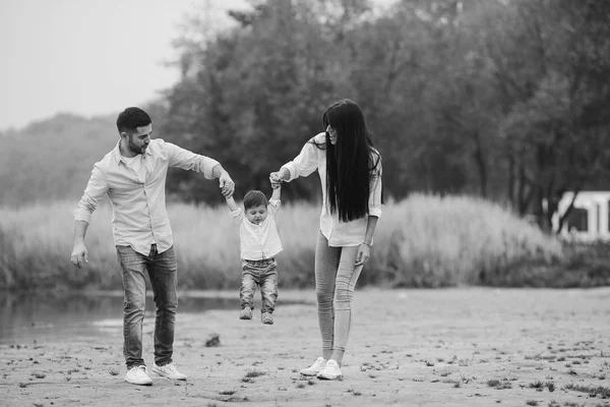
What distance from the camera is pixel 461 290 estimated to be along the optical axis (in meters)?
20.4

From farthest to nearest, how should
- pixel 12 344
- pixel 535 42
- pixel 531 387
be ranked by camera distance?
1. pixel 535 42
2. pixel 12 344
3. pixel 531 387

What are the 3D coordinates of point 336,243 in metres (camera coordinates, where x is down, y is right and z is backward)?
(0.30, 0.23, -7.79)

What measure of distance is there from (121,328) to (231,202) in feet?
20.5

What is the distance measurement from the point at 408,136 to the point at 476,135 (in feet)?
9.59

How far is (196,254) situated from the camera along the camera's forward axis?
22172 mm

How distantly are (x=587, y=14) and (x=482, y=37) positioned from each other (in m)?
5.25

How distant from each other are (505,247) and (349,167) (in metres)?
14.8

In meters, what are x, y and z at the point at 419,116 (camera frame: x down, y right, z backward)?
(-3.54, 4.66, -43.09)

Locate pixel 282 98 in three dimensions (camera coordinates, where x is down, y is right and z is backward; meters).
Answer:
(-3.73, -0.81, -37.53)

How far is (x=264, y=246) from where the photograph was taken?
332 inches

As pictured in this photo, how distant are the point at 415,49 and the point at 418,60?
613 millimetres

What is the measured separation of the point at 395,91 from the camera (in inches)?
1715

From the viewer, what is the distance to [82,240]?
7645mm

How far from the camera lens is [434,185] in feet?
147

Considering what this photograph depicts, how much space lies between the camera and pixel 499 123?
3728cm

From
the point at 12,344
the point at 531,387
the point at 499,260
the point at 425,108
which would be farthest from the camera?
the point at 425,108

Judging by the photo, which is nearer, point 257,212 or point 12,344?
point 257,212

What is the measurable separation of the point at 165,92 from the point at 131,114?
118 feet

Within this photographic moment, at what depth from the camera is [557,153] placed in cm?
3556

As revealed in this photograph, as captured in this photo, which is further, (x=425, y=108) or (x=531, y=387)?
(x=425, y=108)

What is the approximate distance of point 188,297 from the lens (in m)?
20.0
